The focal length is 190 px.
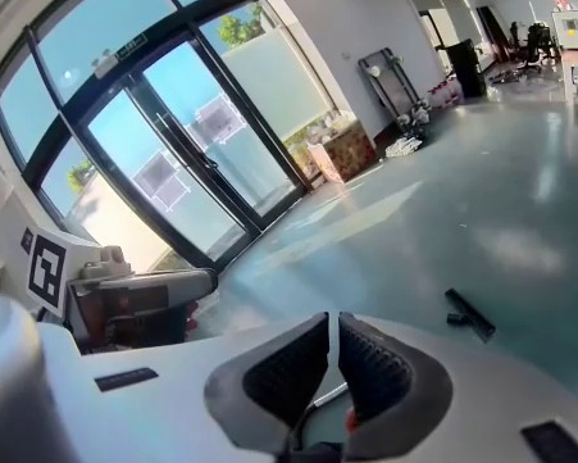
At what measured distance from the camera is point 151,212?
2255 millimetres

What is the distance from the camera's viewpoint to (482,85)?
1956 millimetres

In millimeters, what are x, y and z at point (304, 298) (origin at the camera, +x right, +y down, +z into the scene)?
(99, 472, 1352)

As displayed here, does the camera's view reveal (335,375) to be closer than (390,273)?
Yes

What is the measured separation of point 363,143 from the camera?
2.150m

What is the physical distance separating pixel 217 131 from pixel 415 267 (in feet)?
8.123

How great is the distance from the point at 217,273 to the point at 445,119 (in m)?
3.802

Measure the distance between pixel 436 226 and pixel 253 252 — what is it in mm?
1992

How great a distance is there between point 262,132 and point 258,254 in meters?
1.502

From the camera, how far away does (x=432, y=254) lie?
0.912 meters

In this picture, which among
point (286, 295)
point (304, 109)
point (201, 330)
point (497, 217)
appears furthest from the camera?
point (304, 109)

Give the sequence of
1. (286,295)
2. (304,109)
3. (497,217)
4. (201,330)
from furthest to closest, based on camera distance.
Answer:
(304,109) > (201,330) > (286,295) > (497,217)

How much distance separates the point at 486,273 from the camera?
629mm

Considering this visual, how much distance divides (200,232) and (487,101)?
448.9cm

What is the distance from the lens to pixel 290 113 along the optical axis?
2354 millimetres

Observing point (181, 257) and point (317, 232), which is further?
point (181, 257)

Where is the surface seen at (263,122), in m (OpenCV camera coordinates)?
(-0.364, -1.355, 2.280)

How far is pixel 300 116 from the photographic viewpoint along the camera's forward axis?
2397 mm

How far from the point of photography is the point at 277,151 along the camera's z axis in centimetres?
245.6

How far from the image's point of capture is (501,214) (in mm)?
713

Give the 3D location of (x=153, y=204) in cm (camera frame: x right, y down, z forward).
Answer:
(-168.6, -30.6, 225.0)

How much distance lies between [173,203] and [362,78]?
9.780ft

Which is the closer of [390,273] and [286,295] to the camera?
[390,273]
